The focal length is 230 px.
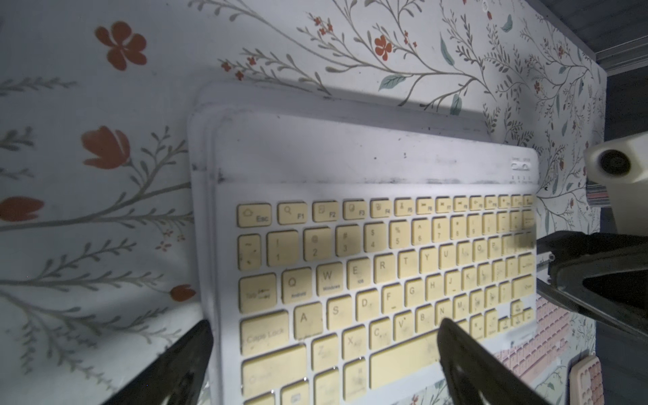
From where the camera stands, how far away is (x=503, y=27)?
237 millimetres

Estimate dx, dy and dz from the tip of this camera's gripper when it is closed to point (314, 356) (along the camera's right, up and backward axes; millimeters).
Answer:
(-5, -20, -15)

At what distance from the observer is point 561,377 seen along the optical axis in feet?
1.18

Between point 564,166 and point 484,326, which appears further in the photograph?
point 564,166

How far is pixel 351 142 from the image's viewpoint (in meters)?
0.12

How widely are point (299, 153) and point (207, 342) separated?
0.278 feet

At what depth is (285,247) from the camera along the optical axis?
4.13 inches

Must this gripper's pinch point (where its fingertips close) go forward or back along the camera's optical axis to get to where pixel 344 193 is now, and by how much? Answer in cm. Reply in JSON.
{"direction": "forward", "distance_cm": 2.4}

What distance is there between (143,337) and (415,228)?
0.15m

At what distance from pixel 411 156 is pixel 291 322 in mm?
109

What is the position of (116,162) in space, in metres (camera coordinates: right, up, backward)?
(-0.084, 0.015, -0.093)

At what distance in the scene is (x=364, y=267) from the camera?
123 mm

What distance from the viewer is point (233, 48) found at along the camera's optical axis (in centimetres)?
11.2

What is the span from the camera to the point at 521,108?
0.26 meters

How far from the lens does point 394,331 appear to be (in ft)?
0.43

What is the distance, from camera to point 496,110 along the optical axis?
23.7cm

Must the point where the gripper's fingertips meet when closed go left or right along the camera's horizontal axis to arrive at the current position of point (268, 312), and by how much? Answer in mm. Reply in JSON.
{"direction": "left", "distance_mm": 25}

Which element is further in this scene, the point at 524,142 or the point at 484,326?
the point at 524,142

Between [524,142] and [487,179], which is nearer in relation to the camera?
[487,179]

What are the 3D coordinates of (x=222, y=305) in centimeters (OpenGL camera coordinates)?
(-4.2, -4.0, -9.4)

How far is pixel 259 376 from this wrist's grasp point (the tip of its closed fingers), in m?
0.04

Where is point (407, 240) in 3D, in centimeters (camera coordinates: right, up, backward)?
(5.0, -2.1, -13.5)

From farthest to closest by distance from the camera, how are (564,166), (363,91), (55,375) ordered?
(564,166) > (363,91) > (55,375)

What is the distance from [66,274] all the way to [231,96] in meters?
0.09

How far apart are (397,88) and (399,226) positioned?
0.10m

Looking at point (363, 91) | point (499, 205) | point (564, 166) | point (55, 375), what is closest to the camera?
point (55, 375)

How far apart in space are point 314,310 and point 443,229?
0.10 m
